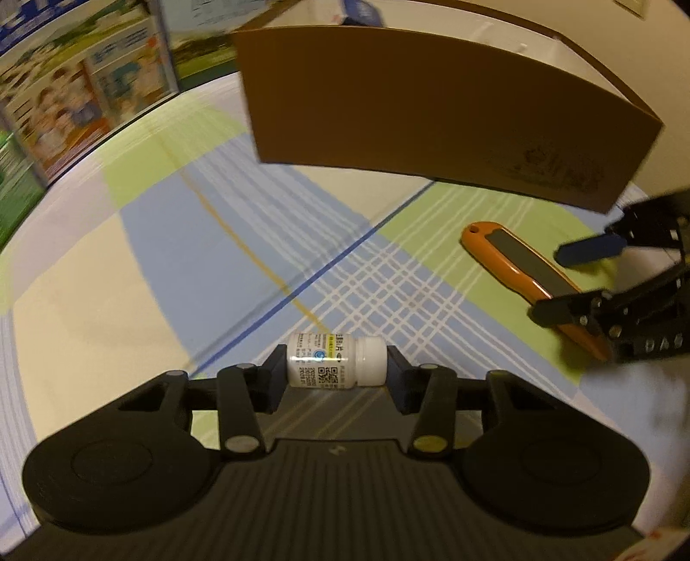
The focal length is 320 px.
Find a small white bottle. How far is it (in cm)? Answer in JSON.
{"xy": [327, 361], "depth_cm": 13.2}
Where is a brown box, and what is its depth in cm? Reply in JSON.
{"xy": [461, 92], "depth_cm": 17.3}
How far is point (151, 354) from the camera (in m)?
0.17
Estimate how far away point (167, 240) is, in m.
0.21
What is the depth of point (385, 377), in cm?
13.3
